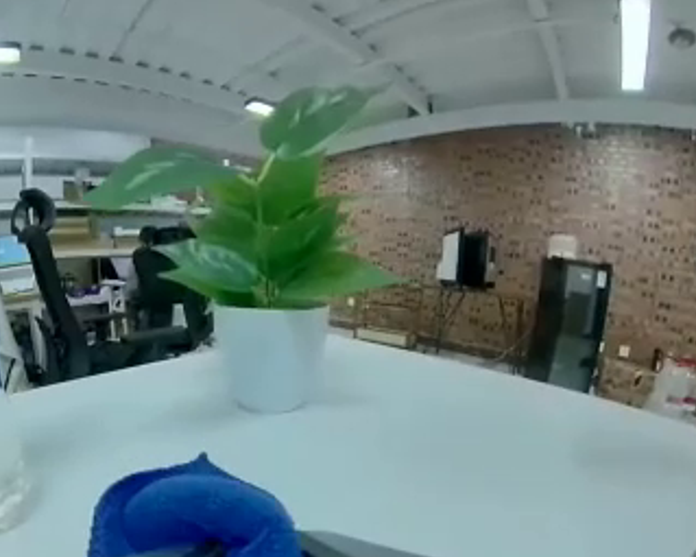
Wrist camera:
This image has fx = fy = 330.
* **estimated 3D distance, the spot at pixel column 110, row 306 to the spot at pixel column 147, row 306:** 0.94 m.
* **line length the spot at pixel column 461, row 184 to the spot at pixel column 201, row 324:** 3.31 m.
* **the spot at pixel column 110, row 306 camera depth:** 2.33 m.
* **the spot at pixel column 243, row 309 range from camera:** 0.22 m.
